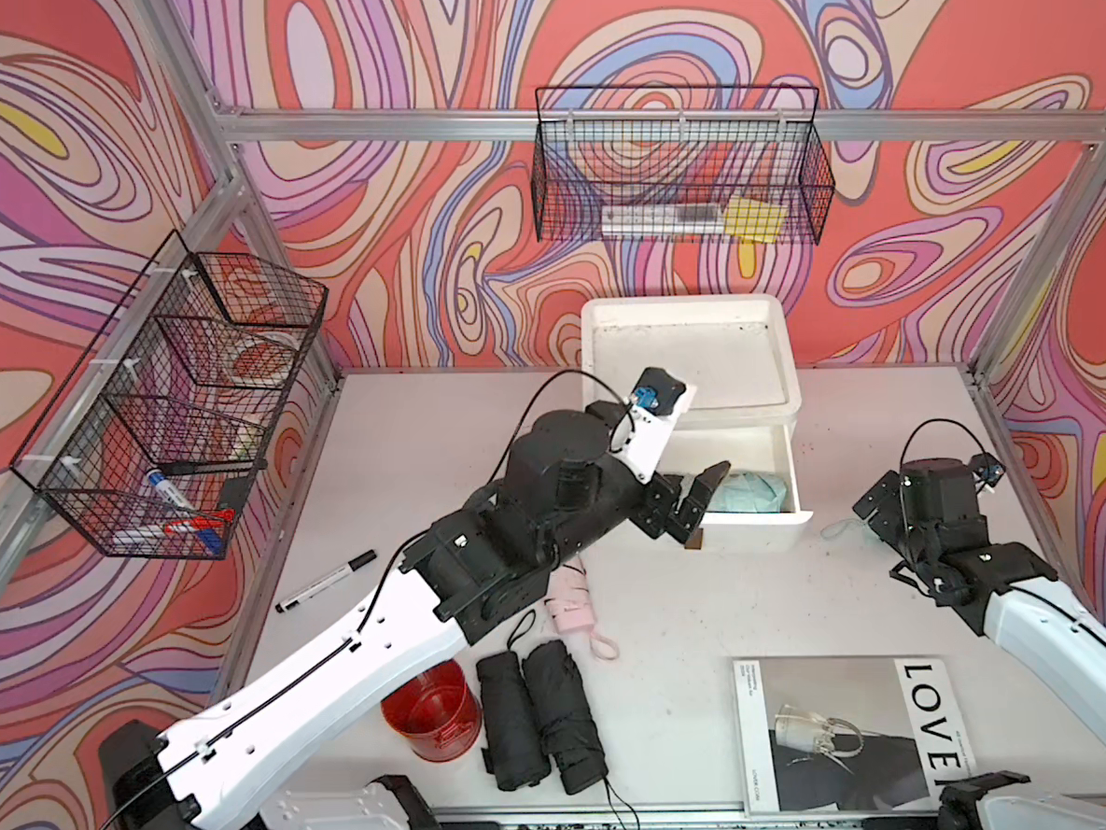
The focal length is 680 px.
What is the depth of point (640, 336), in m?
0.939
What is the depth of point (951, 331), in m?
1.218
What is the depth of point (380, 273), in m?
1.115
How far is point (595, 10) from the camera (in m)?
0.837
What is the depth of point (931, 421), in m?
0.688
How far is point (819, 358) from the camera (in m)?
1.261
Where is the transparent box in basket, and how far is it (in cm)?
(682, 218), 83.8 cm
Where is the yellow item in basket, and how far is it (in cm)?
(752, 218), 92.4 cm
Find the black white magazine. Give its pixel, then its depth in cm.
(812, 735), 79.6 cm
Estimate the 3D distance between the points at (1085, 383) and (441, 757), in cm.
101.3
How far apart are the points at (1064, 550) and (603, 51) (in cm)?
97.3
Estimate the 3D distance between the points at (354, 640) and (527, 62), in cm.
75.0
